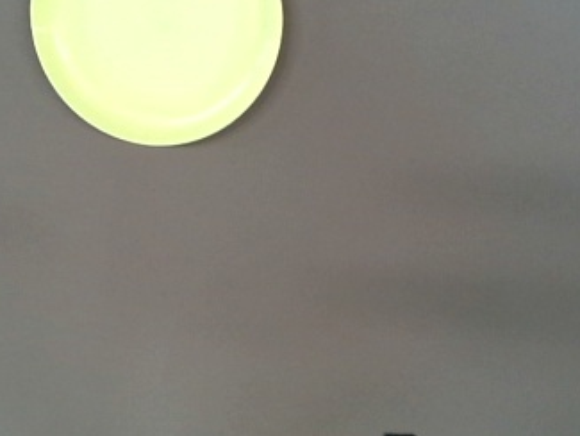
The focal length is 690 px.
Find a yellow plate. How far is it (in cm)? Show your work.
Position in the image: (157, 0)
Endpoints: (31, 15), (281, 15)
Size in the image = 281 - 31 = 250 px
True size ~ 18.4 cm
Depth = focal length * true size / size in the image = 690 * 18.4 / 250 = 50.8 cm
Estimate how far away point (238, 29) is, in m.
0.51
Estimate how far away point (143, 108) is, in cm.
53.5
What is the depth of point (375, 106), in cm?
52.9
